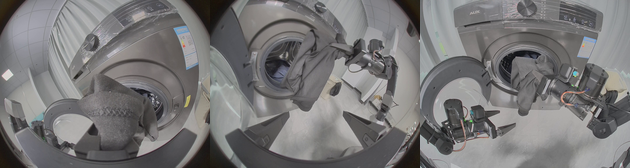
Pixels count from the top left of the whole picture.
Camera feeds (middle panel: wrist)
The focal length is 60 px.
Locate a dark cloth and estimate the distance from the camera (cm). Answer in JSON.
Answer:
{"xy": [335, 89], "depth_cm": 75.4}

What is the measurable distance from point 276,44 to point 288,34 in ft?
0.20

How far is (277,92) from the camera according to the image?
0.30 metres

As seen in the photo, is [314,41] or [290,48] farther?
[290,48]

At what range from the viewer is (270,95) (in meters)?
0.28

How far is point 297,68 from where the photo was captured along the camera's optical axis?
0.17m

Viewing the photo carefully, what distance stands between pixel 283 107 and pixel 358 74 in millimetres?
2592

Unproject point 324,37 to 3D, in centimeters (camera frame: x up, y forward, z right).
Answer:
(12.8, 13.0, 2.7)

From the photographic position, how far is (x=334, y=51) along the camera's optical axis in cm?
15.1

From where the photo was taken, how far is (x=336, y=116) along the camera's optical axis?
2.373 feet

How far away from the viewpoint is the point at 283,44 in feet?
1.25

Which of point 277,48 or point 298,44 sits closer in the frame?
point 277,48

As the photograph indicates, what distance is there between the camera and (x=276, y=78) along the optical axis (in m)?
0.40

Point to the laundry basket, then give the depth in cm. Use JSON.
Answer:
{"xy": [328, 86], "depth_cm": 82.6}

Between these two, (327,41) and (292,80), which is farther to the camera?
(292,80)

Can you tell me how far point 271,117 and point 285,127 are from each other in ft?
0.52

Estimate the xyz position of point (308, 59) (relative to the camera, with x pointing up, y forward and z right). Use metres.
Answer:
(0.075, 0.160, -0.019)

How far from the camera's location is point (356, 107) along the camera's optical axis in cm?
113.2

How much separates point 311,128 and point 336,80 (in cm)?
93.8
